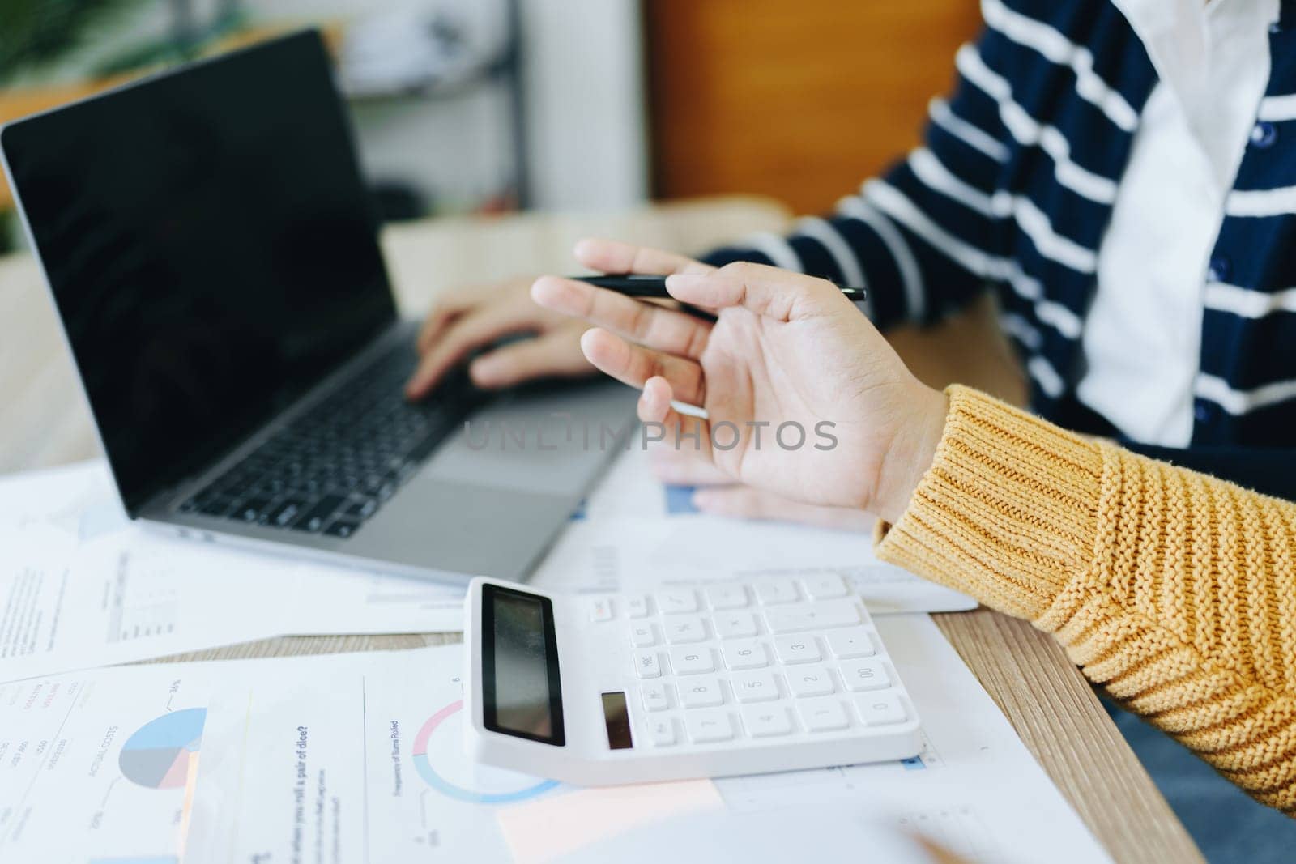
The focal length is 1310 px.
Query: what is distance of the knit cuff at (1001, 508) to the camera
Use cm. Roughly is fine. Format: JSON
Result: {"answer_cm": 48}
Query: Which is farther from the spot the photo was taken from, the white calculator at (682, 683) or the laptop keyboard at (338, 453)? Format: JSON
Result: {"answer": "laptop keyboard"}
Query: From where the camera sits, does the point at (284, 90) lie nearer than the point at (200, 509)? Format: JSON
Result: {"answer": false}
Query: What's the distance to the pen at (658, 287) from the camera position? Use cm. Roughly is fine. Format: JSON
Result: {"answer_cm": 53}
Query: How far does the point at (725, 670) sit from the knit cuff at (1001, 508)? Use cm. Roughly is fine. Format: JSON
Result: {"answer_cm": 12}
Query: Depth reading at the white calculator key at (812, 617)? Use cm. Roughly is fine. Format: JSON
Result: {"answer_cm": 47}
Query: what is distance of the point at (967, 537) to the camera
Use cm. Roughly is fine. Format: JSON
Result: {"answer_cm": 48}
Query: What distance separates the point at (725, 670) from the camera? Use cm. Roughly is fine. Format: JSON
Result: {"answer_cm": 44}
